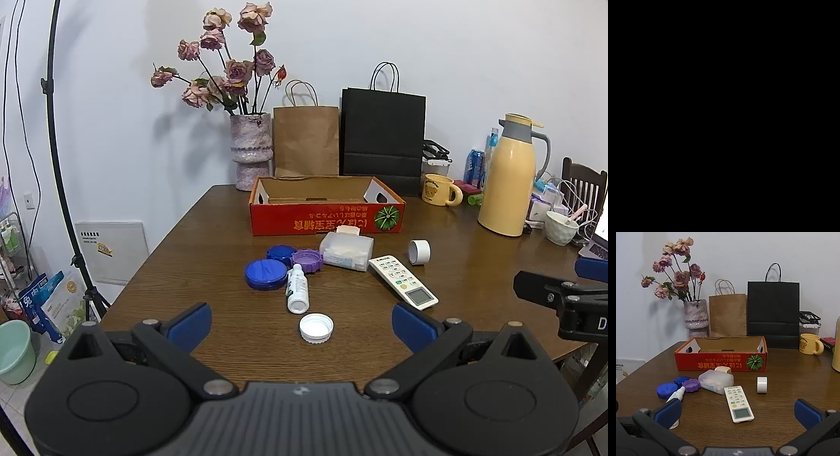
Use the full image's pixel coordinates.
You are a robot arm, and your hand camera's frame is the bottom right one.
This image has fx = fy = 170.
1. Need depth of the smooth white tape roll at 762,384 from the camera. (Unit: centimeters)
Around 44.5 cm
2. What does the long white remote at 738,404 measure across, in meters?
Around 0.048 m
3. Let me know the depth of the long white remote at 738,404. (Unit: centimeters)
Around 39.7 cm
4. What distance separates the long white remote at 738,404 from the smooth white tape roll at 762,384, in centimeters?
Around 8.7 cm
